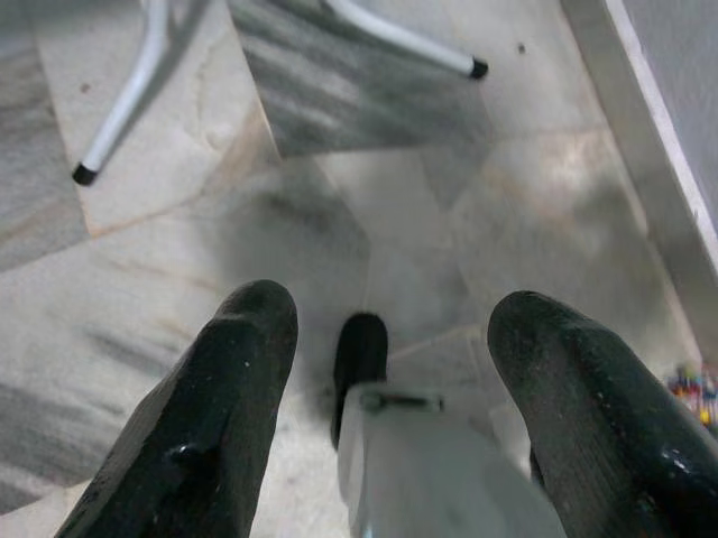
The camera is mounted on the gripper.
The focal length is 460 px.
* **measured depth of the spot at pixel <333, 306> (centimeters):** 65.5
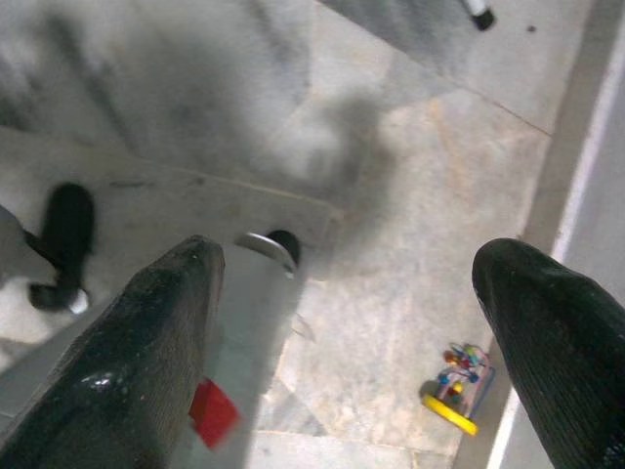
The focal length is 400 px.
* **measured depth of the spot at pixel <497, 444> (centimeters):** 59.4
